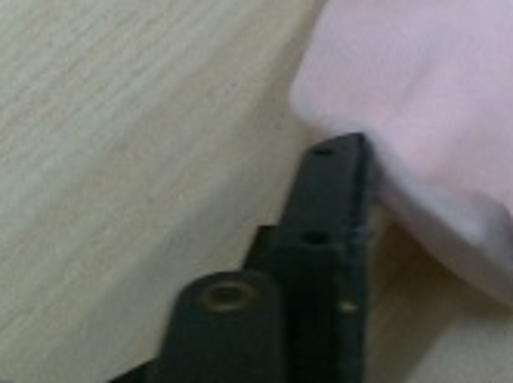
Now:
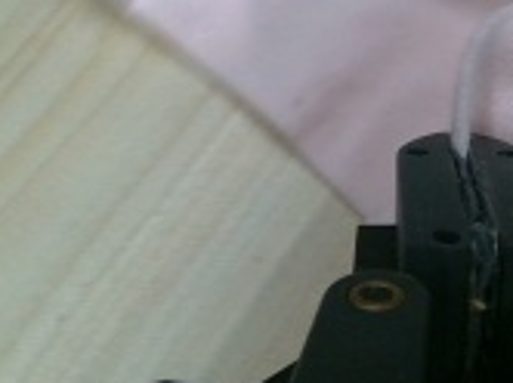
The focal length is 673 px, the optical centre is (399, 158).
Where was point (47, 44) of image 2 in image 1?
out of view
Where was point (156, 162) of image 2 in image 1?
out of view
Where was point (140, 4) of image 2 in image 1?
out of view
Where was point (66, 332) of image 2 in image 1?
out of view
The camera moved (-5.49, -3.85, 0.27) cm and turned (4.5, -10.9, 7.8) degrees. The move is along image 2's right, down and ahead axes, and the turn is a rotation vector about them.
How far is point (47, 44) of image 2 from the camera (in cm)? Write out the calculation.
Match in image 1: out of view, so can't triangulate
Depth by eye ≈ 15.3 cm
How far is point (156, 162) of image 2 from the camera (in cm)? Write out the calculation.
Match in image 1: out of view, so can't triangulate
Depth by eye ≈ 14.3 cm
